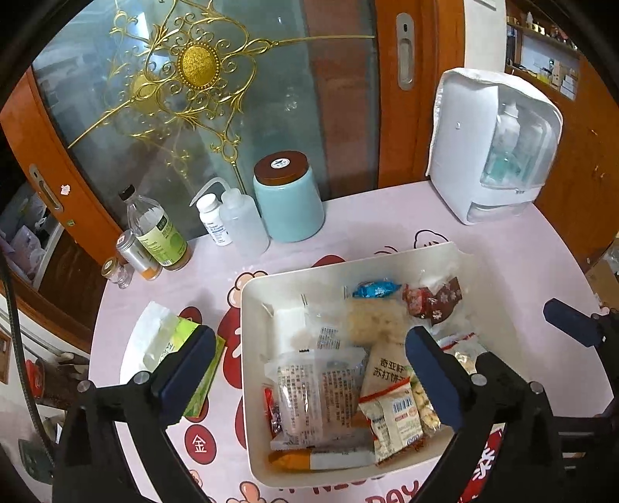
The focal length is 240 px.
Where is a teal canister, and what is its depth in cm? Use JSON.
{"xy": [284, 185], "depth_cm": 34.0}
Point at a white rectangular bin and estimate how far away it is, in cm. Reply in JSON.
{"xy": [271, 304], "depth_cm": 33.8}
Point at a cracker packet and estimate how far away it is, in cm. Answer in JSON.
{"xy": [392, 413], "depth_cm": 19.4}
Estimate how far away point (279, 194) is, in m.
0.348
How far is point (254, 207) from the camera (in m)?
0.370
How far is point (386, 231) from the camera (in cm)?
42.1
